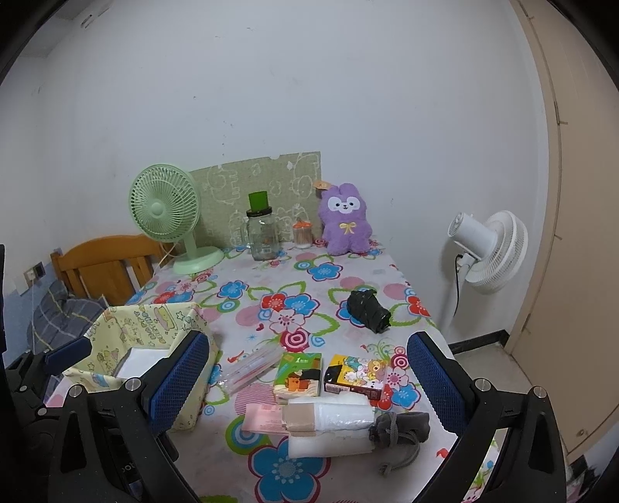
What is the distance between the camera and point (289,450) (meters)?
0.185
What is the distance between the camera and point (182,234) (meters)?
0.577
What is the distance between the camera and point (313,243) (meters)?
0.754
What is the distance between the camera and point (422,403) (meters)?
0.231
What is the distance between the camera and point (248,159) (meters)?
0.681
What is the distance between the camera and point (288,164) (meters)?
0.692
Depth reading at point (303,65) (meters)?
0.547
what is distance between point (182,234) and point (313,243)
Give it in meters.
0.399
